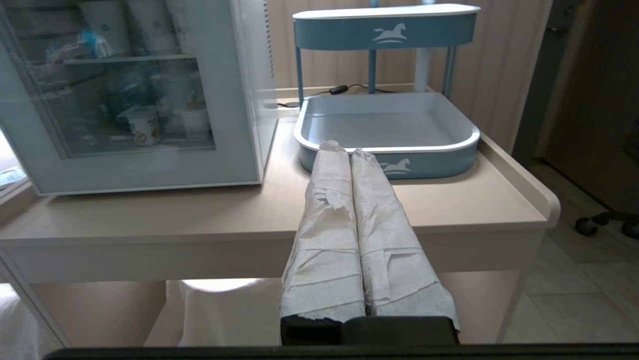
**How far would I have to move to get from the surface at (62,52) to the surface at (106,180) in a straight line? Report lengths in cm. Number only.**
19.9

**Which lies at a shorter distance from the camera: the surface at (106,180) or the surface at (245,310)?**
surface at (106,180)

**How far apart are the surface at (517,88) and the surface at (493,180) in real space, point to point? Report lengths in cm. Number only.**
66.5

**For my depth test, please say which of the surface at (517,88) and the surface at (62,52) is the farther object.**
surface at (517,88)

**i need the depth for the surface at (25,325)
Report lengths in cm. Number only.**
72.3

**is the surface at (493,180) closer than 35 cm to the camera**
No.

